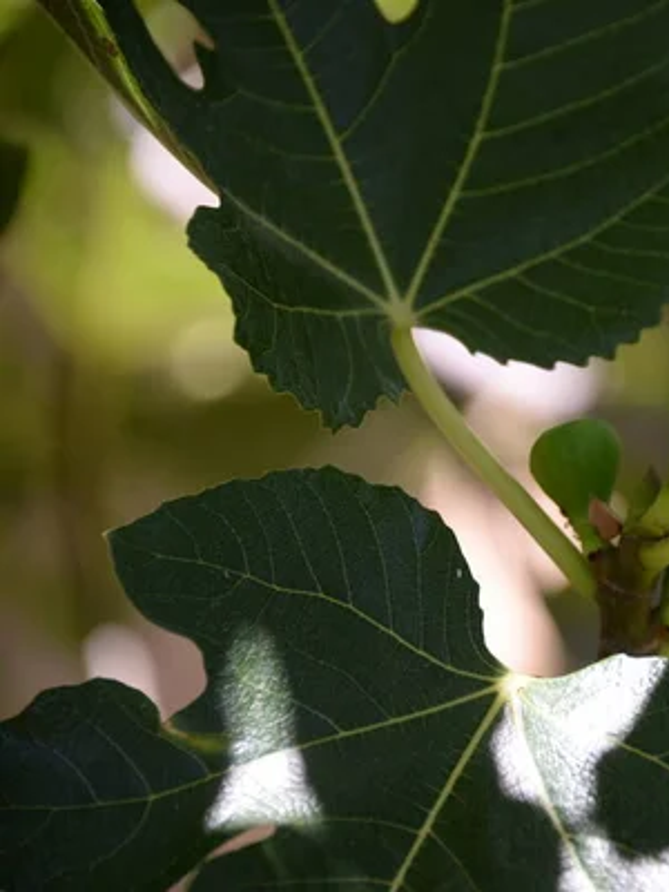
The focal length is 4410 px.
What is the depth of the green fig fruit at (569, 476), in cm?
87.6
